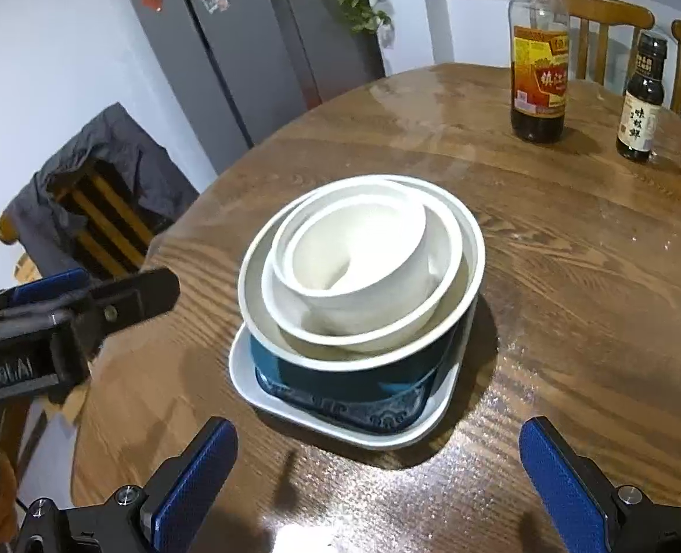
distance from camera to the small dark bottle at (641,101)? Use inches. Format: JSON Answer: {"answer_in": 9.5}
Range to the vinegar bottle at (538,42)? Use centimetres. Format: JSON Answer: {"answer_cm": 25.3}
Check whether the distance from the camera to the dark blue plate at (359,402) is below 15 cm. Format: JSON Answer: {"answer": false}
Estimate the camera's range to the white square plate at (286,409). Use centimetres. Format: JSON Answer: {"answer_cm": 20.9}
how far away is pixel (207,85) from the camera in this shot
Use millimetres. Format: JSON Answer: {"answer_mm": 1322}
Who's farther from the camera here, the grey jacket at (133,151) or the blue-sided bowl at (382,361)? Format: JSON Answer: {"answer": "grey jacket"}
